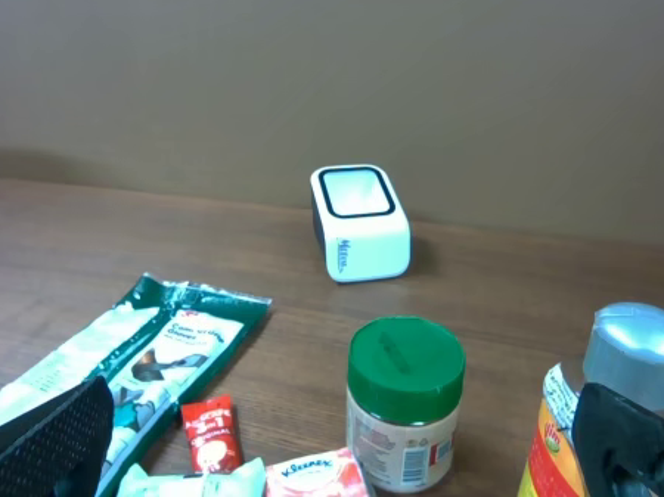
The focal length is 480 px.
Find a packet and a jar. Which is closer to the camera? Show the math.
Packet: pixel (208, 421), depth: about 31.4 cm
Jar: pixel (405, 351), depth: about 27.2 cm
Depths: 27.2 < 31.4
Closer: jar
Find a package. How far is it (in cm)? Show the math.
Position in the image: (316, 475)
Edges: (267, 472), (360, 472)
Apparent size = 360 - 267 = 93 px
Physical size: about 5.1 cm
Distance from the camera = focal length * physical size / apparent size = 480 * 5.1 / 93 = 26.3 cm
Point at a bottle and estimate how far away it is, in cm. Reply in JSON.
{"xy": [645, 347], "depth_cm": 17.1}
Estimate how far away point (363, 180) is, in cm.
53.8
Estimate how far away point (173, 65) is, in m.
0.631
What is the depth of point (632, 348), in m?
0.172
